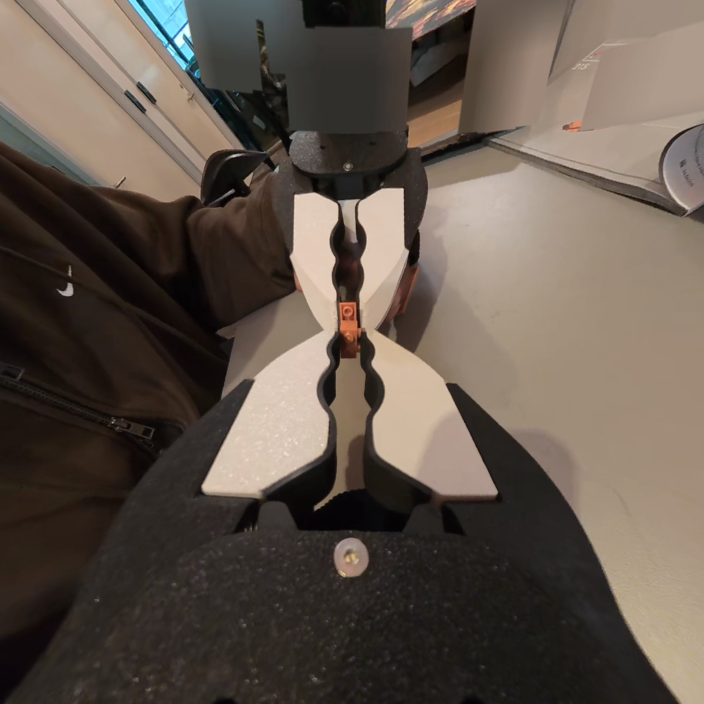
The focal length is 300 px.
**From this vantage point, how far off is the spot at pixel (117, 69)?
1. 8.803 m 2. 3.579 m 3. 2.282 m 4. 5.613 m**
3. 2.282 m

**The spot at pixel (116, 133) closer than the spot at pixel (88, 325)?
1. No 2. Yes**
1. No

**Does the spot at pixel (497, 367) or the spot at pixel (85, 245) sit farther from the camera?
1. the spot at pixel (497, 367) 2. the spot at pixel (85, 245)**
2. the spot at pixel (85, 245)

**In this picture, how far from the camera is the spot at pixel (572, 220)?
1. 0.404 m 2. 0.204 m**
2. 0.204 m

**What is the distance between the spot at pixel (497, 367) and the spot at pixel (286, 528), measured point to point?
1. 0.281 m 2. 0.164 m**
2. 0.164 m

